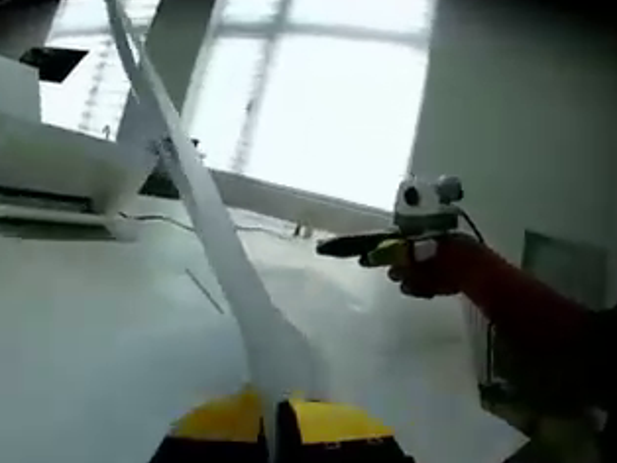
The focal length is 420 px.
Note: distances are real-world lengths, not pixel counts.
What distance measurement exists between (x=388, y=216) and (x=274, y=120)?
1031 millimetres

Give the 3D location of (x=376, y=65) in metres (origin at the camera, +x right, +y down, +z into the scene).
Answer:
(0.467, -1.090, 2.571)

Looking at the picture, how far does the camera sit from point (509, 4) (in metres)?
2.247

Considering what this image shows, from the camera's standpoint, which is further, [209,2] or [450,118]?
[209,2]

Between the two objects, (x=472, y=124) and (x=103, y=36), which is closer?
(x=472, y=124)

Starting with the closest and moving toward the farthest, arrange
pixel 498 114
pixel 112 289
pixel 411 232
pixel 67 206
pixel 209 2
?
pixel 112 289 → pixel 411 232 → pixel 67 206 → pixel 498 114 → pixel 209 2

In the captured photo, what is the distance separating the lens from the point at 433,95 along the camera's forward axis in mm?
2440

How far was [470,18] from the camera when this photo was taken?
234.9 cm

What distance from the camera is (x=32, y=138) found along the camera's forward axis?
466 millimetres

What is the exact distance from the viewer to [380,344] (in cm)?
43.6

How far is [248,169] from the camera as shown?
284.4cm

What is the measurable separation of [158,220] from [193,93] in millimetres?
2378

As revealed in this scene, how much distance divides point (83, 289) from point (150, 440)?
0.734 feet

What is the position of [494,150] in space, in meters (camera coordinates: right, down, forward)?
(1.137, -0.476, 2.306)

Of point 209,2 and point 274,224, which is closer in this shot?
point 274,224

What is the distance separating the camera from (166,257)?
0.578 meters

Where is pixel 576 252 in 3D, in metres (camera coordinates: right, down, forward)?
(1.170, 0.106, 1.527)

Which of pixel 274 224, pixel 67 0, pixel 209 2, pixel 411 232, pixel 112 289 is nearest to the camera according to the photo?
pixel 112 289

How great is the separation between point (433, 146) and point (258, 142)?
119.1 centimetres

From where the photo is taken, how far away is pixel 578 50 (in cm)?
207.6

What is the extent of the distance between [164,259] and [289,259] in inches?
13.97

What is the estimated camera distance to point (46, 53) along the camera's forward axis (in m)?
2.332

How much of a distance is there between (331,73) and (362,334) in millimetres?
2510
